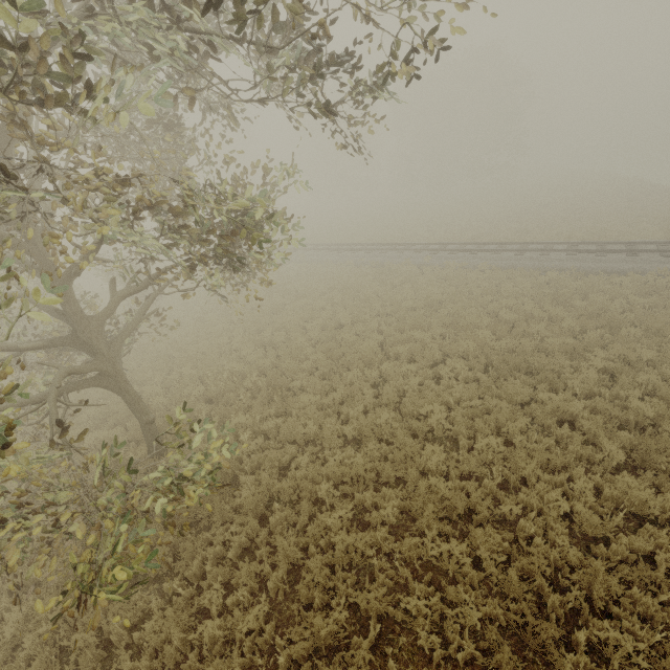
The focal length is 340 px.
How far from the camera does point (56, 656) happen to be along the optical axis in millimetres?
5699

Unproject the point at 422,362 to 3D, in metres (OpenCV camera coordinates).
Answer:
(2.98, 0.95, 11.41)

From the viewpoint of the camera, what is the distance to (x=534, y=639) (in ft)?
16.4

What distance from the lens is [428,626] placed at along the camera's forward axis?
507 centimetres

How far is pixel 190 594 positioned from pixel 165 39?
28.7 feet

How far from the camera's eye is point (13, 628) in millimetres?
5762

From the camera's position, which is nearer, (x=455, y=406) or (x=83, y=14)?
(x=83, y=14)

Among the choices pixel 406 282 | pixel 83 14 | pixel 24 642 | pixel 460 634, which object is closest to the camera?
pixel 83 14

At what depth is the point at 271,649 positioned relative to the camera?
5.35m

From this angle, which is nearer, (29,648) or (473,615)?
(473,615)

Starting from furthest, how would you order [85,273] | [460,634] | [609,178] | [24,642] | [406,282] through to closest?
[609,178] > [85,273] > [406,282] > [24,642] > [460,634]

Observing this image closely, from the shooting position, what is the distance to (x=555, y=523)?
20.6ft

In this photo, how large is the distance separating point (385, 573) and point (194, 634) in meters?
3.23

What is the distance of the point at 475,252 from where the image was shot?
797 inches

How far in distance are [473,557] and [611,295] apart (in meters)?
12.7

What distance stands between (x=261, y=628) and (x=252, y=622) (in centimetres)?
34

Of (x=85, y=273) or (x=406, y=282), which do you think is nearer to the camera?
(x=406, y=282)

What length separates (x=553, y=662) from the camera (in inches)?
179

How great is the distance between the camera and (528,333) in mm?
11844
